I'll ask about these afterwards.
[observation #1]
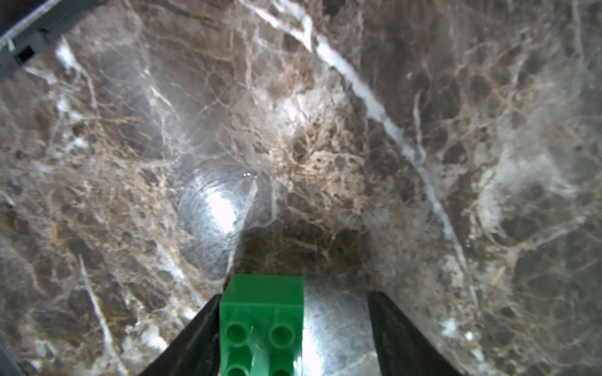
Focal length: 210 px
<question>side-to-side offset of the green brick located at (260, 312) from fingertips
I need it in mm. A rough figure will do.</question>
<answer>left: 13mm</answer>
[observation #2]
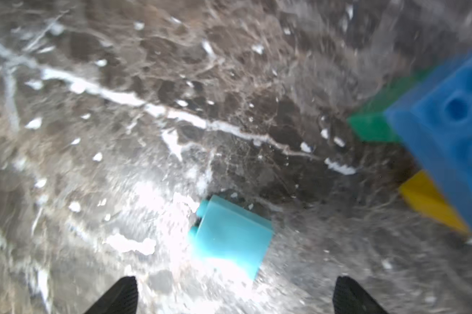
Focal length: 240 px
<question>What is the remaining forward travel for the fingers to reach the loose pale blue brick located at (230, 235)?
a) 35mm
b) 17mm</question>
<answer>a</answer>
